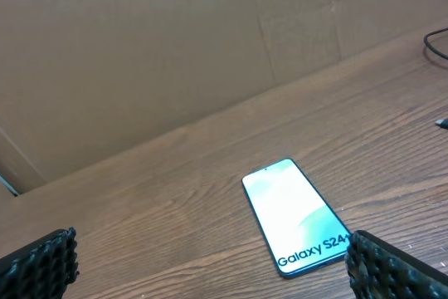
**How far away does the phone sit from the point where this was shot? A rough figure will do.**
26 cm, roughly.

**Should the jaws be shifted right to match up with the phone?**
yes

